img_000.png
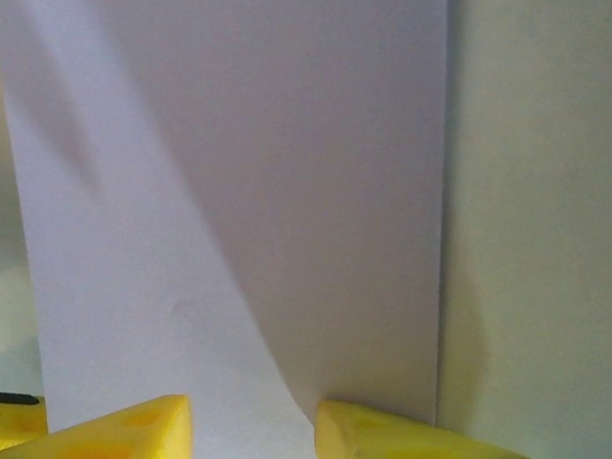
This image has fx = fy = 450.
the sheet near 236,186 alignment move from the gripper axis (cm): 0.5 left, 4.6 up
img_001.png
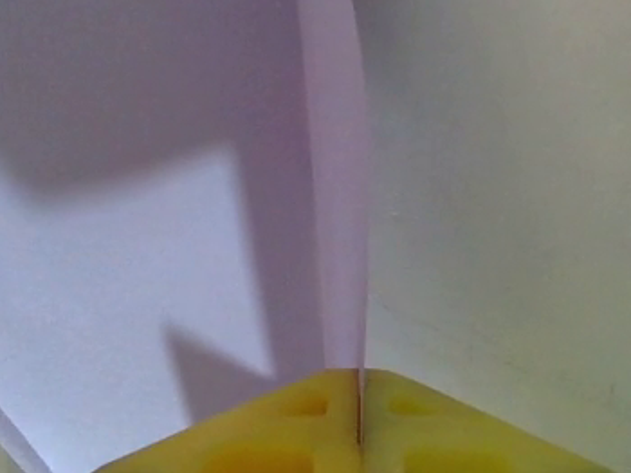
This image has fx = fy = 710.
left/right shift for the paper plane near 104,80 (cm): 4.0 left
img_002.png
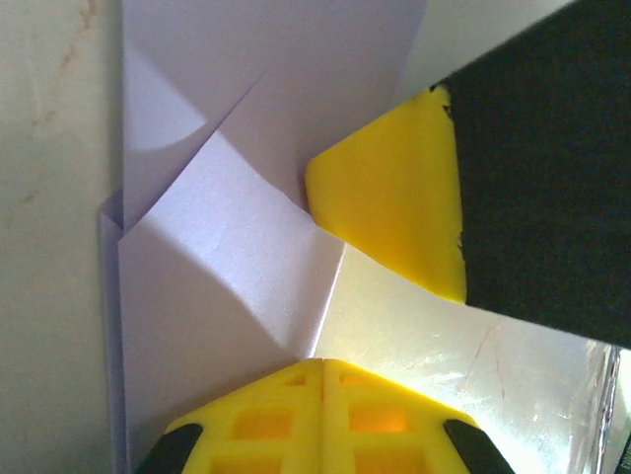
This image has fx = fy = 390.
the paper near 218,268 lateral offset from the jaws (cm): 2.1 left
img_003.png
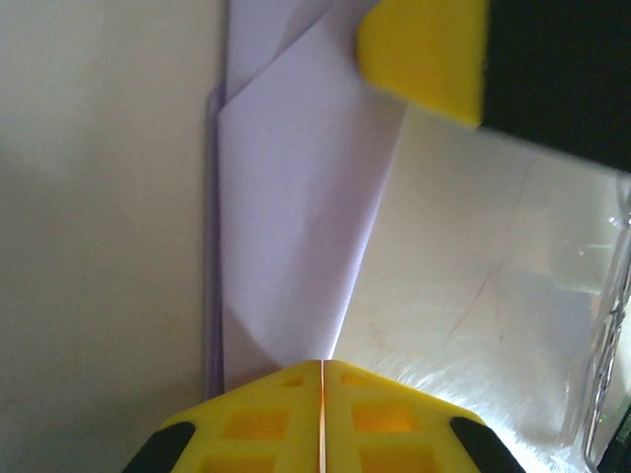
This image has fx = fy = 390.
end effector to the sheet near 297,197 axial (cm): 2.2
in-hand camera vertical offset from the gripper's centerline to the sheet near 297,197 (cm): 3.9 up
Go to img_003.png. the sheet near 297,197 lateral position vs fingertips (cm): 0.6 left
